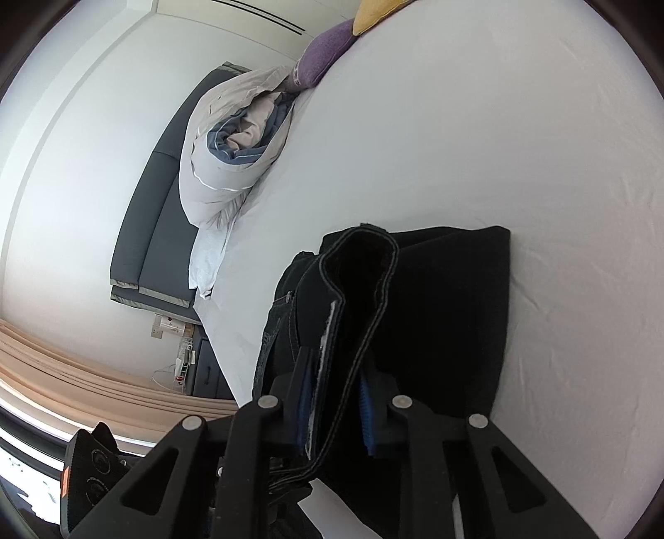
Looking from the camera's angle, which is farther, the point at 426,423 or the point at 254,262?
the point at 254,262

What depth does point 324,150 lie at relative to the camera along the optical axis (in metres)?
0.49

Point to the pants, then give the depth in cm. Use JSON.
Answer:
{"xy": [448, 315], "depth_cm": 15.7}

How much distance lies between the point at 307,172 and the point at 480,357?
51.9 cm

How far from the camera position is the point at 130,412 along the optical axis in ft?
3.46

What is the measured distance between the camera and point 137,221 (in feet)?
4.34

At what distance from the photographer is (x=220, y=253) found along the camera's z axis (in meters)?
1.19

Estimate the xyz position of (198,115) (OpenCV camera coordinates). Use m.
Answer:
(-0.595, -0.760, 0.855)

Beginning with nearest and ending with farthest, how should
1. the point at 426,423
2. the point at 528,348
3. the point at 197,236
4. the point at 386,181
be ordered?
the point at 426,423 → the point at 528,348 → the point at 386,181 → the point at 197,236

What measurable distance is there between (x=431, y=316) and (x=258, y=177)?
909 mm

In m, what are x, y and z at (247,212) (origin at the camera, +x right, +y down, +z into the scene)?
(-0.325, -0.280, 0.931)

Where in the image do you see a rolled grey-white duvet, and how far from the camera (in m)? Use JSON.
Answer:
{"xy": [233, 166], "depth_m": 0.714}

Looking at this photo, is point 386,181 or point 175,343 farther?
point 175,343

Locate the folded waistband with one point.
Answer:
[357,299]

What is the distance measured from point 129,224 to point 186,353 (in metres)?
1.01

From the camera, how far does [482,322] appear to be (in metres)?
0.14

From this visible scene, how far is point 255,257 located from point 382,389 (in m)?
0.63

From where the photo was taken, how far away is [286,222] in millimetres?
544

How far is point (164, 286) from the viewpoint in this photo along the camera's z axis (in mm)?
1477

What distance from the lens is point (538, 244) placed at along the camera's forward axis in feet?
0.41
